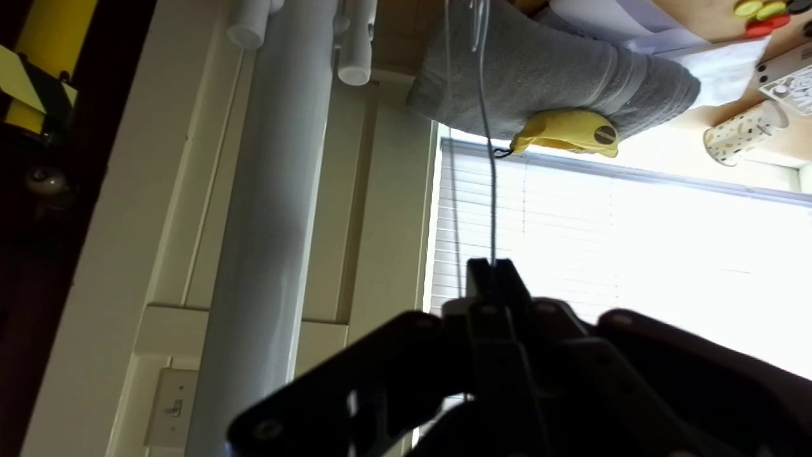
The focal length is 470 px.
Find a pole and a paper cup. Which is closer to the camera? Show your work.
Pole: pixel (255, 316), depth ≈ 18.6 cm
Paper cup: pixel (731, 138), depth ≈ 83.4 cm
Compare the depths: 18.6 < 83.4
Closer to the camera: pole
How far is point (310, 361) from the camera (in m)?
0.759
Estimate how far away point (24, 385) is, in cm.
71.2
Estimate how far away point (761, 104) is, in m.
0.797
